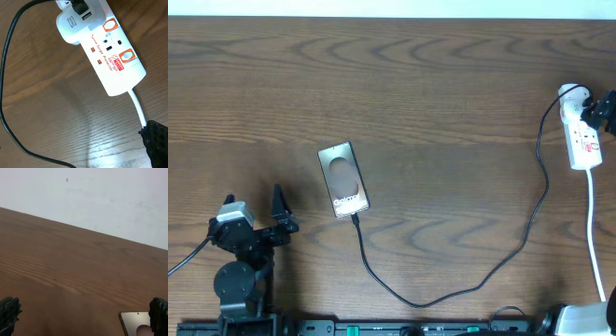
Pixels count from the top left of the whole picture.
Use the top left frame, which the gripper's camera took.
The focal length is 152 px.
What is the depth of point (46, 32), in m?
0.292
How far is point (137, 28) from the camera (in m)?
0.237
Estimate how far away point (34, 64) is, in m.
0.309
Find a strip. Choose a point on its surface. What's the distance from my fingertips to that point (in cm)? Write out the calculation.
Where the fingertips would meet: at (62, 138), depth ≈ 9.5 cm
Strip: at (113, 53), depth ≈ 23.0 cm
Ahead = object depth - fingertip depth = 23.0 - 9.5 = 13.5 cm
Right of the fingertips ≈ 7.7 cm
Down from the fingertips ≈ -8.0 cm
Straight-line distance = √(ahead² + right² + down²) = √(13.5² + 7.7² + (-8.0)²) = 17.5 cm
